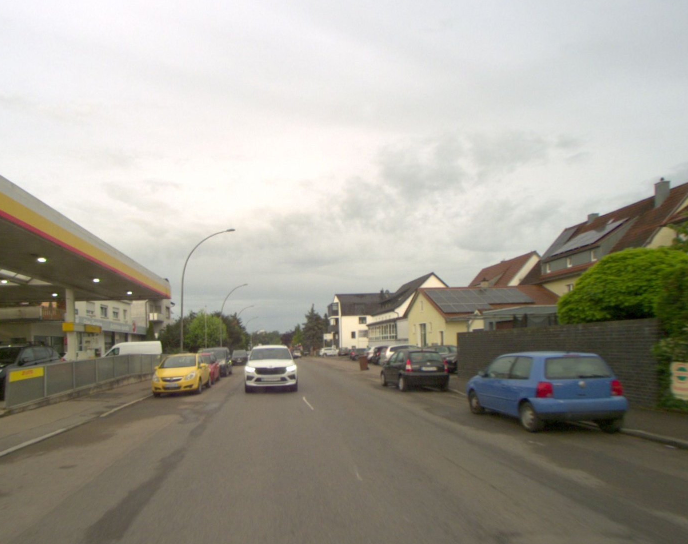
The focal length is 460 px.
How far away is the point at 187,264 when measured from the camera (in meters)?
31.2

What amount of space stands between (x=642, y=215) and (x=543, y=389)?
1410 inches

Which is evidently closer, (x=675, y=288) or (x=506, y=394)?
(x=506, y=394)

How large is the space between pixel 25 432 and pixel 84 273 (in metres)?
12.3

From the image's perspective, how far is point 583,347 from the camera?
41.8 ft

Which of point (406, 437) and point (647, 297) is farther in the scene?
point (647, 297)

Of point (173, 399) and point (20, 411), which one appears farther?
point (173, 399)

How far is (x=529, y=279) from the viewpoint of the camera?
46813mm

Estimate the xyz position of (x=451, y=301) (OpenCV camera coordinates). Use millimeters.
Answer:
(8315, 2653, 39364)

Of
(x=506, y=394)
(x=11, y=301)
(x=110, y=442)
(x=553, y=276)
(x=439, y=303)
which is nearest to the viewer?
(x=110, y=442)

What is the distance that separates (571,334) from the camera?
13.3m

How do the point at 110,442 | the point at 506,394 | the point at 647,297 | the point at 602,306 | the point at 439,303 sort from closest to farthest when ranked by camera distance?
the point at 110,442 → the point at 506,394 → the point at 647,297 → the point at 602,306 → the point at 439,303

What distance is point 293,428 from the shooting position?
8997mm

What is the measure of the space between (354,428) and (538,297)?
118ft

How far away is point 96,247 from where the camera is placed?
16.5m

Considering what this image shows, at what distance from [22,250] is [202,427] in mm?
10254

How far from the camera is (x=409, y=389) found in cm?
1616

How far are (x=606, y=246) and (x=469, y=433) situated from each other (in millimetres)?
33658

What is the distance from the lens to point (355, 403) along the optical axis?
13.5 m

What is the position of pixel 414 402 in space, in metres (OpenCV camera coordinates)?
(2.02, 3.97, 13.86)

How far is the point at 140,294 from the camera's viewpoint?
27787 mm

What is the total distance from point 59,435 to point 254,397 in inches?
266

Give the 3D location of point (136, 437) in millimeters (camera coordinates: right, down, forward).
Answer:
(-4135, 3229, 8075)
